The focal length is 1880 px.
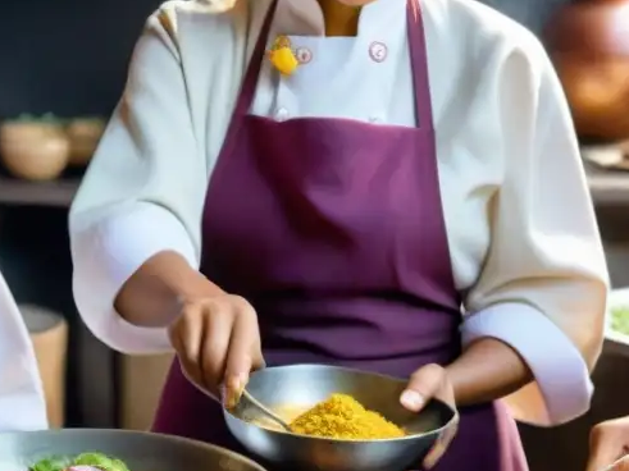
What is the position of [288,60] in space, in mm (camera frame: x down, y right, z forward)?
(-232, -34, 2487)

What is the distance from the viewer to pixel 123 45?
5190 mm

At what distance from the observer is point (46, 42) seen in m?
5.20

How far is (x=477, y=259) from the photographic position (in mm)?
2496

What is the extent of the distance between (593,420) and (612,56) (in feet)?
3.96

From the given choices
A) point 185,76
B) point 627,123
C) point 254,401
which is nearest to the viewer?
point 254,401

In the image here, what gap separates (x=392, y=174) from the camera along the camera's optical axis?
2450 millimetres

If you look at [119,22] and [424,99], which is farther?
[119,22]

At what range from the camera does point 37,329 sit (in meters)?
4.53

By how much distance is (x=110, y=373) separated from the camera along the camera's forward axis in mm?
4845

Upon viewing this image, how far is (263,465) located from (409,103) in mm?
595

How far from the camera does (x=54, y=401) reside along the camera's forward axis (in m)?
4.59

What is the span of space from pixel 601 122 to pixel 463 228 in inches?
91.7

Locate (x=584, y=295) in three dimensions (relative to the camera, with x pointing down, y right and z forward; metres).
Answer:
(0.08, 0.36, 2.48)

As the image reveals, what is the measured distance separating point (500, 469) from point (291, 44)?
63 cm

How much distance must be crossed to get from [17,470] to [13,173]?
111 inches

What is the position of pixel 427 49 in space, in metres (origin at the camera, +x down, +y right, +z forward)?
(-0.25, 0.15, 2.49)

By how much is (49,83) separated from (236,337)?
3144mm

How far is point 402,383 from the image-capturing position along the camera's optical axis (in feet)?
7.23

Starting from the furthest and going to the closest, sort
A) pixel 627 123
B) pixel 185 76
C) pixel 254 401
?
pixel 627 123
pixel 185 76
pixel 254 401

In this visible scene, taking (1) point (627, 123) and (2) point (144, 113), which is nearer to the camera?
(2) point (144, 113)

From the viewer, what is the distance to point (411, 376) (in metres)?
2.20
